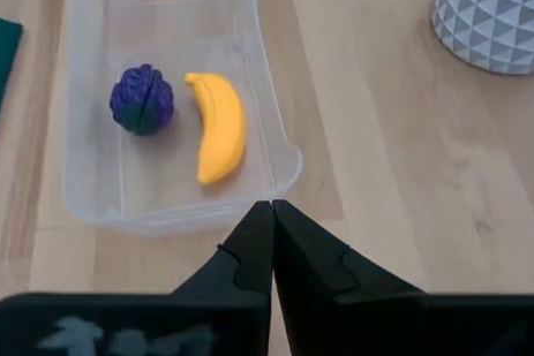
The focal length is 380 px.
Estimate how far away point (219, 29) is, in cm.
36.0
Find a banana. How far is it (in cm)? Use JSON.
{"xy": [217, 98], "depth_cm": 28.5}
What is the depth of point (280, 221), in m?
0.088
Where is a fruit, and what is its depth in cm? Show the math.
Location: (141, 103)
Endpoints: (124, 127), (162, 76)
Size in the image = √((162 − 124)² + (127 − 76)²) = 64 px
Actual size ≈ 4.8 cm
Depth = focal length × actual size ÷ size in the image = 380 × 4.8 ÷ 64 = 28.5 cm
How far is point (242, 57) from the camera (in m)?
0.345
